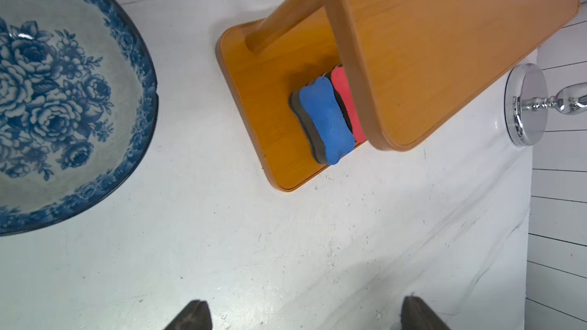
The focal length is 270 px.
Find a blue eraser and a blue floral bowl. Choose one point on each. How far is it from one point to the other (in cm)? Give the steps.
Blue eraser: at (315, 107), depth ≈ 22.8 cm
Blue floral bowl: at (30, 79), depth ≈ 14.9 cm
Gap across the image ≈ 16.4 cm
Depth gap = 22.8 - 14.9 = 7.9 cm
Distance = √(gap across the image² + depth gap²) = √(16.4² + 7.9²) = 18.2 cm
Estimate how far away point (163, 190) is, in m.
0.195
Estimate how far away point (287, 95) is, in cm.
23.8
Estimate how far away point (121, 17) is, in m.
0.134
